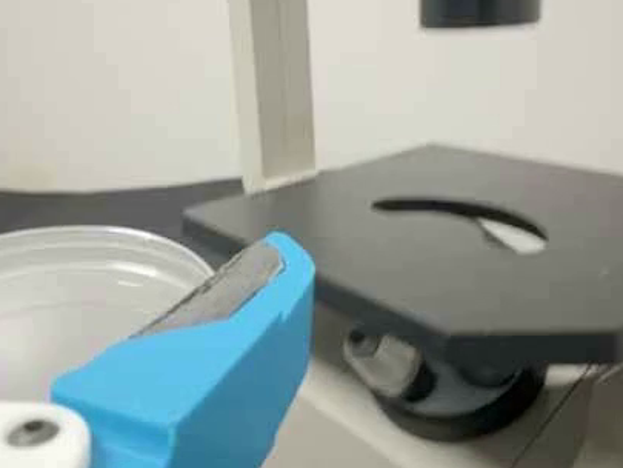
(1) Less than 78 centimeters from the camera: is that where the spot at pixel (253, 71) is?
1. No
2. Yes
Solution: 2
(2) Depth of the spot at pixel (328, 66) from the viewer?
1. 92 centimeters
2. 192 centimeters
Solution: 1
(3) What's the camera depth reading for the spot at pixel (280, 10)?
1. 17 centimeters
2. 76 centimeters
3. 36 centimeters
Solution: 3
(4) Checking: how far is the spot at pixel (591, 197) from my camera right now?
1. 15 centimeters
2. 31 centimeters
Solution: 2
(5) camera to the spot at pixel (299, 53) distance pls
1. 24 centimeters
2. 58 centimeters
3. 15 centimeters
4. 37 centimeters
Solution: 4
(6) Roughly how far is the spot at pixel (253, 71) from the spot at pixel (414, 199) in the actual scene?
1. 11 centimeters
2. 40 centimeters
3. 21 centimeters
Solution: 1
